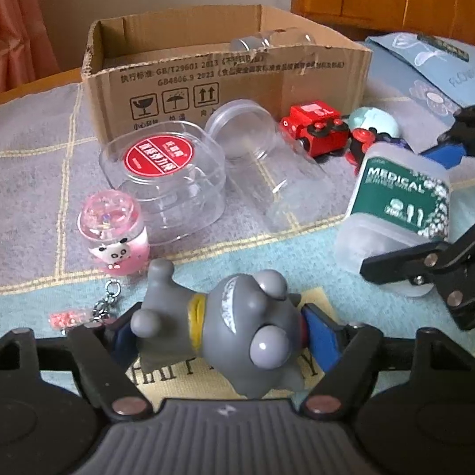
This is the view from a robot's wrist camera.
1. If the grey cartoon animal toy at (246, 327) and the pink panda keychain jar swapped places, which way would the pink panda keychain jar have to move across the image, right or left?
Right.
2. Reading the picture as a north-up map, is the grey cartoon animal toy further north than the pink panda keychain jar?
No.
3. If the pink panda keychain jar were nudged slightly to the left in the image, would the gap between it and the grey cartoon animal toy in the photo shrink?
No.
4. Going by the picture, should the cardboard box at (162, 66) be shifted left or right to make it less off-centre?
Right.
